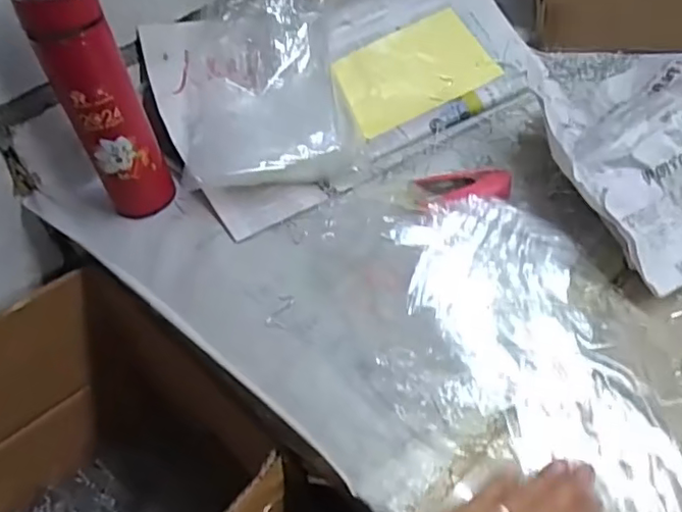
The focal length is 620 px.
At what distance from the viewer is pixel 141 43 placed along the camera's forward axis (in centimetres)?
68.4

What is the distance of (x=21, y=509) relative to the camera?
733 millimetres

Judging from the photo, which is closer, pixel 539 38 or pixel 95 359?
pixel 95 359

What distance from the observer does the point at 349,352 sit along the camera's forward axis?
502 mm

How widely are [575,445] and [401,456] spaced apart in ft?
0.397

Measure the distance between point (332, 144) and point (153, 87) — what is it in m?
0.222

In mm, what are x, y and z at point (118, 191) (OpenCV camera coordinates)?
(-224, -66, 638)

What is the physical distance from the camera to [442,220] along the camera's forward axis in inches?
22.77

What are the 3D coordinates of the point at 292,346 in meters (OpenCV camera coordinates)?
(-0.039, 0.073, 0.511)

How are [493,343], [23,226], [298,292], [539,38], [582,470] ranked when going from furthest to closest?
[539,38]
[23,226]
[298,292]
[493,343]
[582,470]

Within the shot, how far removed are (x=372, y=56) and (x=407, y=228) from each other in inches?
11.31

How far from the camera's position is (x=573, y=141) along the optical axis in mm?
582

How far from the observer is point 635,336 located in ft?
1.591

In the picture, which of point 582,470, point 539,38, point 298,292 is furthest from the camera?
point 539,38

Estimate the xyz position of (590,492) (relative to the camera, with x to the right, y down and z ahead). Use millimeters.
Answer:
(160, 151, 398)

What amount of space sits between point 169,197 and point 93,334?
6.86 inches

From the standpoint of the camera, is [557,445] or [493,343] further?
[493,343]

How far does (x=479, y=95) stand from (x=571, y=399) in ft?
1.281

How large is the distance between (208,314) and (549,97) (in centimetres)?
39.4

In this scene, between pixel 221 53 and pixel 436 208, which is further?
pixel 221 53

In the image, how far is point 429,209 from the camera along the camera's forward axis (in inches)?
23.16

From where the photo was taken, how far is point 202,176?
0.625 m

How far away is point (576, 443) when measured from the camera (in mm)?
431
